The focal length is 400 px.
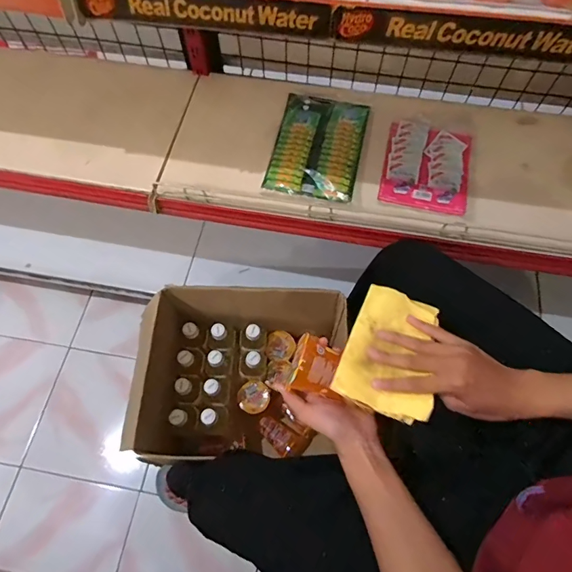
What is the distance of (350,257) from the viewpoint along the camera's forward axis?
103.3 centimetres

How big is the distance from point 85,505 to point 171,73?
40.18 inches

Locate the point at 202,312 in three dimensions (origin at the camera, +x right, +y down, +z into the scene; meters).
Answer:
(-0.180, 0.056, 0.866)

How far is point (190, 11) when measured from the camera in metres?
0.460

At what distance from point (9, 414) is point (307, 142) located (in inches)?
41.05

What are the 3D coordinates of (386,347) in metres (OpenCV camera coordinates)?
(0.116, 0.071, 0.463)

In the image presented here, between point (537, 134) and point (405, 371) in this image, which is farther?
point (537, 134)

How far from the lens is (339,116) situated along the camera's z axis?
0.834 meters

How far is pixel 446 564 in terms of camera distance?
0.390 metres

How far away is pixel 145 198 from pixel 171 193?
2.33 inches

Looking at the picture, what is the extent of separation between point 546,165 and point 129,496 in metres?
1.171

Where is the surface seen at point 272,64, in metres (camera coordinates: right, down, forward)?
(-0.030, -0.504, 0.910)

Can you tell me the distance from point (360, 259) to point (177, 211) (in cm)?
47.4

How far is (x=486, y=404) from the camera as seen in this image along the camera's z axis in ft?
1.351

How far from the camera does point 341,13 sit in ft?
1.411

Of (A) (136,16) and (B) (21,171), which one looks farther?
(B) (21,171)

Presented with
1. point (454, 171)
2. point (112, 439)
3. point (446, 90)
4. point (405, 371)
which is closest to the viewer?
point (405, 371)

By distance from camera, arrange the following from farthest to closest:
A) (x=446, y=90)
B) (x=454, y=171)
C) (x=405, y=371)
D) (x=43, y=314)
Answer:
(x=43, y=314), (x=446, y=90), (x=454, y=171), (x=405, y=371)

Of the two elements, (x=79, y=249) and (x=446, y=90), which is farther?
(x=79, y=249)

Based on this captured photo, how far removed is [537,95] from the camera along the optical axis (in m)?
0.856

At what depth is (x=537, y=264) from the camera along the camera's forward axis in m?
0.733

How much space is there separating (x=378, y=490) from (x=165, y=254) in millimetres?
800

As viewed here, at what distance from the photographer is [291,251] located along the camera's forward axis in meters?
1.057
